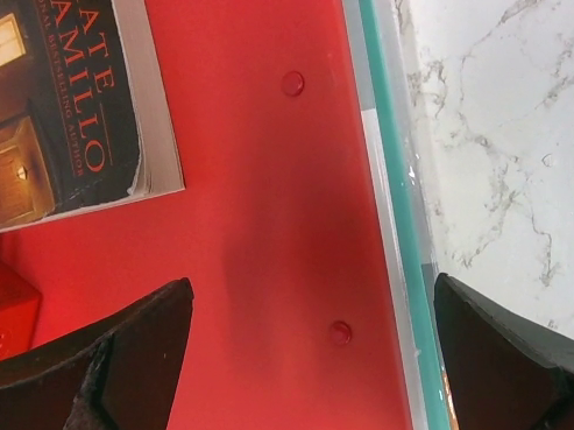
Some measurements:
Work out how far the spot at <293, 89> is from the book seen at <42, 79>. Roughly is fine.

I'd say 11 centimeters.

Work out how far the spot at <422, 181> is from the red folder seen at <263, 184>. Roughly is fine.

I'd say 7 centimeters.

Work out how far the spot at <141, 232> is from the spot at <474, 97>. Roughly is fine.

I'd say 15 centimeters.

